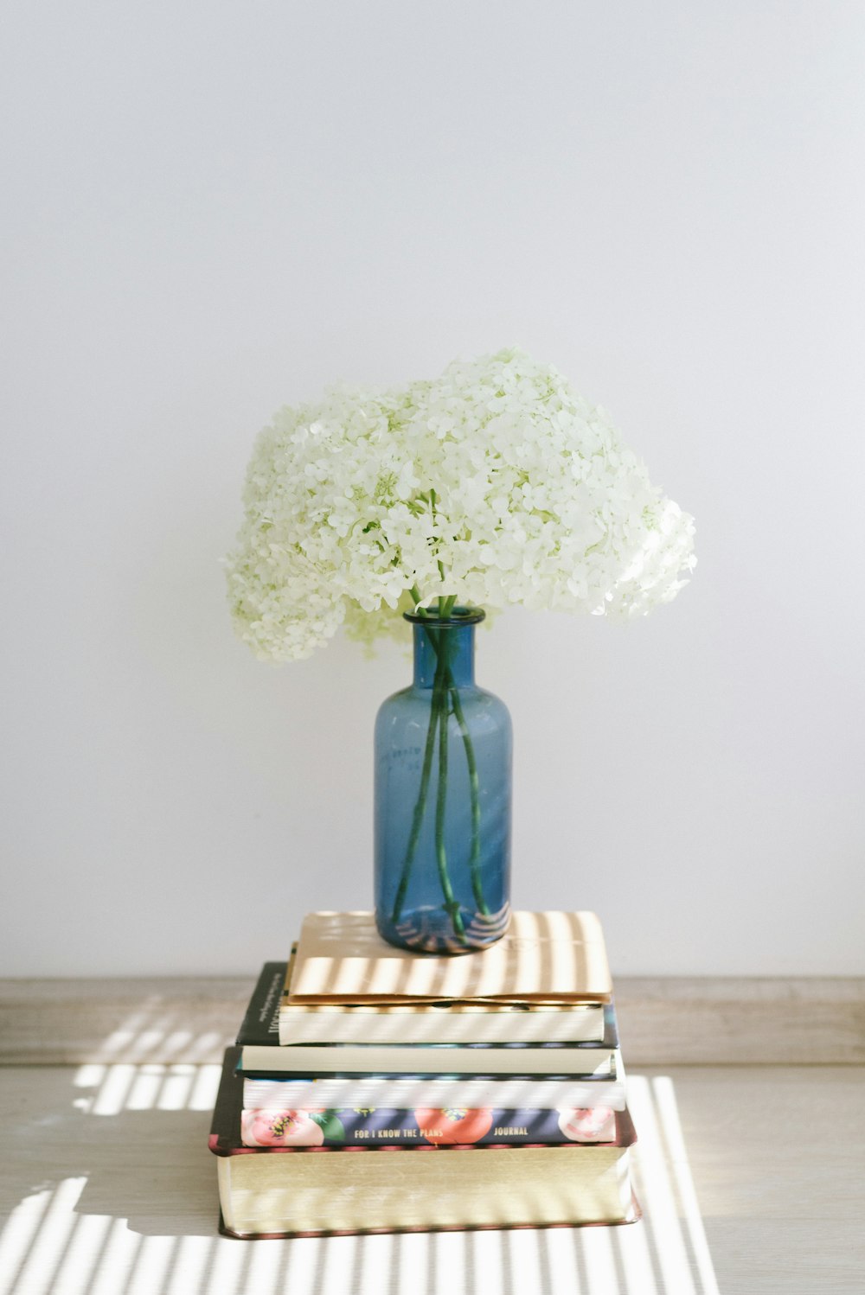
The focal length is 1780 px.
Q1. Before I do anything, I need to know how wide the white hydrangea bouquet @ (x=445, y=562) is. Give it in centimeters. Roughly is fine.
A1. 23 cm.

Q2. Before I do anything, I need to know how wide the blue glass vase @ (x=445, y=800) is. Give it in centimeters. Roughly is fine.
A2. 7 cm.

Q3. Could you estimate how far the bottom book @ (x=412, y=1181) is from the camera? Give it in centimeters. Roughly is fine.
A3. 97 cm.

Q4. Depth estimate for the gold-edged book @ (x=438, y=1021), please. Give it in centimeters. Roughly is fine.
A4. 96 cm.

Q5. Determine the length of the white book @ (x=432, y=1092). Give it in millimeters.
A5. 206 mm.

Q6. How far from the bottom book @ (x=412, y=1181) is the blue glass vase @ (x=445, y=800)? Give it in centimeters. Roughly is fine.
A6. 21 cm.

